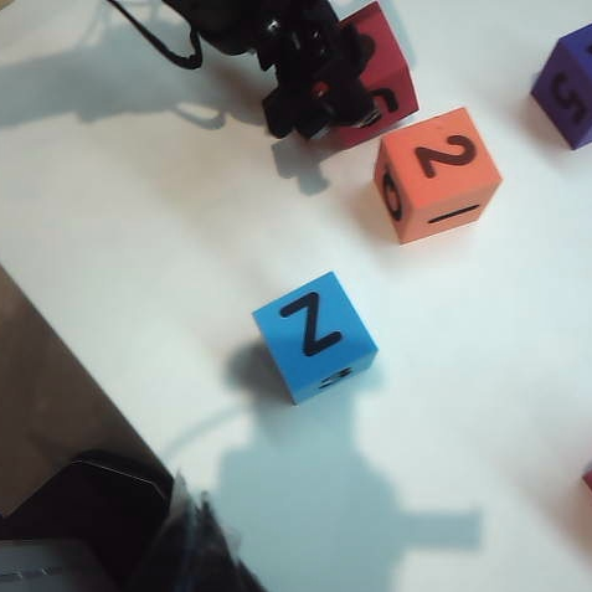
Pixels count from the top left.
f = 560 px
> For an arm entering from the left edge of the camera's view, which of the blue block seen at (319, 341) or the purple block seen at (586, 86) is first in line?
the blue block
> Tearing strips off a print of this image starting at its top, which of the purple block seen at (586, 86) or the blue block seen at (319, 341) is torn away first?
the purple block
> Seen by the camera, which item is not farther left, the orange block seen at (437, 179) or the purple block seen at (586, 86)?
the purple block
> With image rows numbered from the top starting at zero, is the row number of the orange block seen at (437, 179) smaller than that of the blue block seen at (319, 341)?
yes
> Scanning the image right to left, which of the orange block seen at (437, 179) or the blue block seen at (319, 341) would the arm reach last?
the blue block
